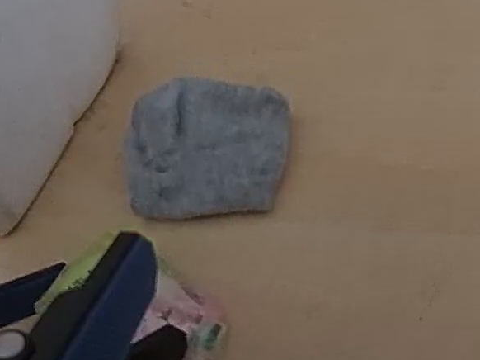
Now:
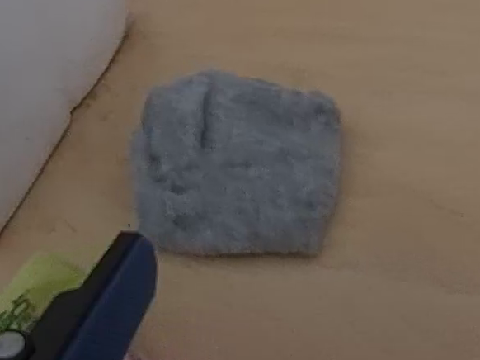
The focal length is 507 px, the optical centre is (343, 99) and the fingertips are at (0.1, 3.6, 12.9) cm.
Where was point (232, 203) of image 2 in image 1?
[202, 176]
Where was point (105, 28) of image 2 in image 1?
[99, 54]
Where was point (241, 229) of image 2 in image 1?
[210, 195]
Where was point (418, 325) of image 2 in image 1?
[356, 259]
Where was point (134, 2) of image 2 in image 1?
[122, 34]
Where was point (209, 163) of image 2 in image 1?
[184, 147]
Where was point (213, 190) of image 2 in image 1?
[188, 167]
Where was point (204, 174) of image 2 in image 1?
[180, 156]
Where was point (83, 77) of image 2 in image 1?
[83, 94]
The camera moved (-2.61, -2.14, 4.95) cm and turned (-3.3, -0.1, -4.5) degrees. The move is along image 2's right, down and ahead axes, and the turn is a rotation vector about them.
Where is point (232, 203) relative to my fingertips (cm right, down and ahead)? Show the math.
In image 1: (202, 176)
Lens distortion: small
Without the rotation = (202, 176) rotated by (3.3, 0.1, 4.5) degrees = (199, 135)
Parallax in y = 135 - 203 = -68 px
Pixels from centre = 135 - 99 = 36 px
Depth = (focal length · move down - pixels from centre · move ahead) / parallax = (507 · (-2.14) - 36 · 4.95) / (-68) = (-1084.98 - 178.2) / (-68) = -1263.18 / (-68) = 18.6 cm
Right of the camera ≈ -4.2 cm
Down from the camera ≈ 3.9 cm
Offset = (right, down, depth) - fingertips = (-4.2, 3.9, 18.6) - (0.1, 3.6, 12.9) = (-4.3, 0.3, 5.7) cm
Between the fingers? no
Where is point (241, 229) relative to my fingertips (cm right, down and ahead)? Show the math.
In image 1: (210, 195)
Lens distortion: small
Without the rotation = (210, 195) rotated by (3.3, 0.1, 4.5) degrees = (206, 154)
Parallax in y = 154 - 229 = -75 px
Pixels from centre = 154 - 99 = 55 px
Depth = (focal length · move down - pixels from centre · move ahead) / parallax = (507 · (-2.14) - 55 · 4.95) / (-75) = (-1084.98 - 272.25) / (-75) = -1357.23 / (-75) = 18.1 cm
Right of the camera ≈ -3.8 cm
Down from the camera ≈ 4.8 cm
Offset = (right, down, depth) - fingertips = (-3.8, 4.8, 18.1) - (0.1, 3.6, 12.9) = (-3.9, 1.2, 5.2) cm
Between the fingers? no
